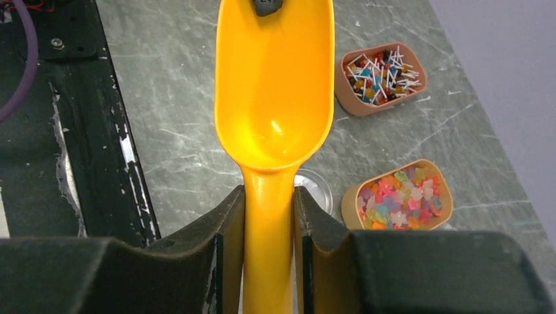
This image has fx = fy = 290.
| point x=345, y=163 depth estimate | 0.439 m. |
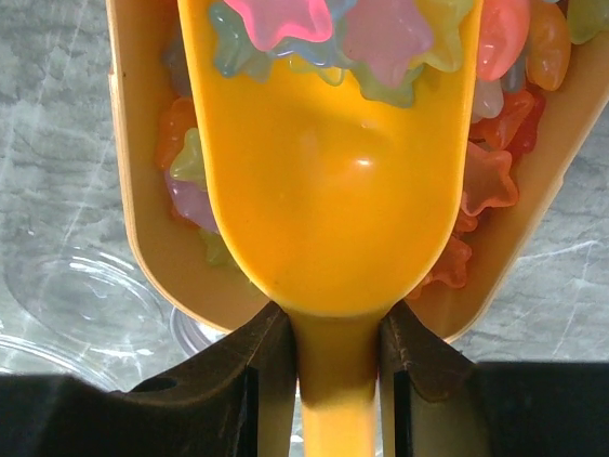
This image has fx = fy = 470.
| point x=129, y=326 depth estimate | 0.235 m. |
